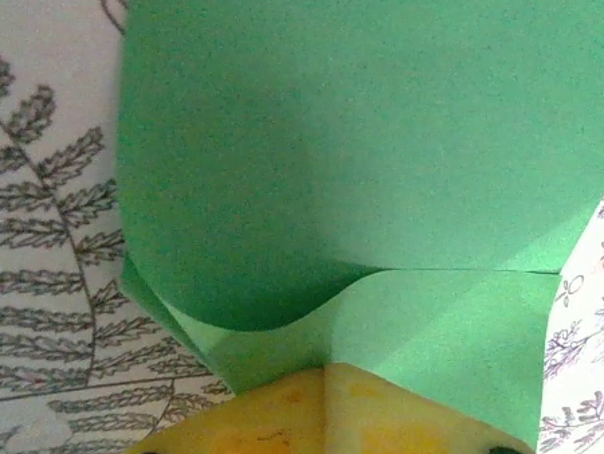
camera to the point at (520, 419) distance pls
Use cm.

13.8 centimetres, roughly.

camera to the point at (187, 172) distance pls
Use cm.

6.2 centimetres, roughly.

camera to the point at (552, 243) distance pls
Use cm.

11.3 centimetres, roughly.

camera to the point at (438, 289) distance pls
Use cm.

9.9 centimetres, roughly.

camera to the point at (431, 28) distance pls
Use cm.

7.0 centimetres, roughly.

